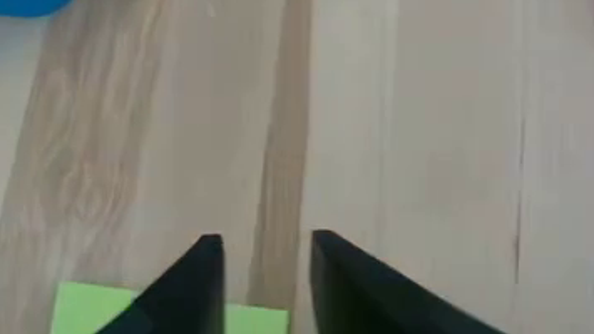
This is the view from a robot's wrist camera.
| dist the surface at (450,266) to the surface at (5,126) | 166 millimetres |
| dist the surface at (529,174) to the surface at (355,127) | 63 millimetres |
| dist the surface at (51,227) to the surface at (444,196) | 138 millimetres |
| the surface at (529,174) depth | 204 millimetres |
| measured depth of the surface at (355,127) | 201 millimetres |
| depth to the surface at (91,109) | 192 millimetres |
